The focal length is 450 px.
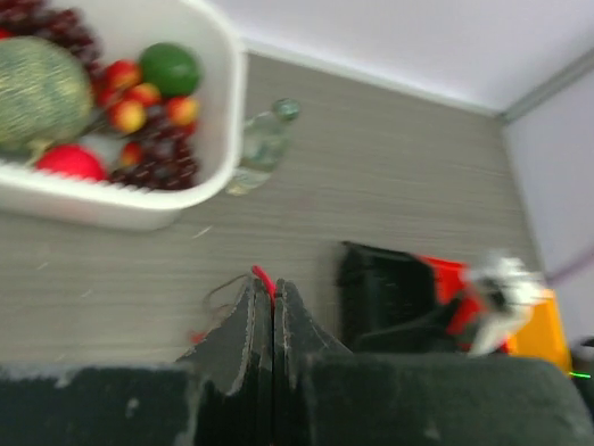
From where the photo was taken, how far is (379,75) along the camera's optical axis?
2.853ft

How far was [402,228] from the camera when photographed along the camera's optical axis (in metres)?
0.741

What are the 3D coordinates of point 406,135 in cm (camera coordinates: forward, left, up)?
(83.8, -20.2, 16.0)

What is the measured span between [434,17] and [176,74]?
0.465 meters

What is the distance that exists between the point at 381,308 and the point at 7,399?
649 millimetres

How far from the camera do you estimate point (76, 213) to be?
1.543 feet

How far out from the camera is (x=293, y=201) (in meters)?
0.661

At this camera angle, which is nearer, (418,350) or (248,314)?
(248,314)

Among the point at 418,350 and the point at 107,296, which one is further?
the point at 107,296

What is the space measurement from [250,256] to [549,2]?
653 millimetres

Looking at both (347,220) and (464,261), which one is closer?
(347,220)

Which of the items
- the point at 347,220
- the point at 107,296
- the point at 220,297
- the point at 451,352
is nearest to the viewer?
the point at 451,352

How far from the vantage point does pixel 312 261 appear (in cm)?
63.6

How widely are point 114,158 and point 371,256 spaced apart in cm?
36.4

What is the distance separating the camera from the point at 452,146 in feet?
2.921

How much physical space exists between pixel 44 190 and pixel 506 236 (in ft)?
2.579

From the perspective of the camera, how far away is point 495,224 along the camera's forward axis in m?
0.856

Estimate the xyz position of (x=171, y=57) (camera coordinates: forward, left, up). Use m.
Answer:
(0.540, 0.153, 0.200)

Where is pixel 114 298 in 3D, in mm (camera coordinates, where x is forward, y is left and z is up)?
(495, 207, -86)

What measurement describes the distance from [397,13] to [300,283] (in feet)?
1.557

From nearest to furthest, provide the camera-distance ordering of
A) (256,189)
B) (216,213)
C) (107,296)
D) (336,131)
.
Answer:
1. (107,296)
2. (216,213)
3. (256,189)
4. (336,131)

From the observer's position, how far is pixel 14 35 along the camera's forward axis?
472 mm

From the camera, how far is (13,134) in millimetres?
435
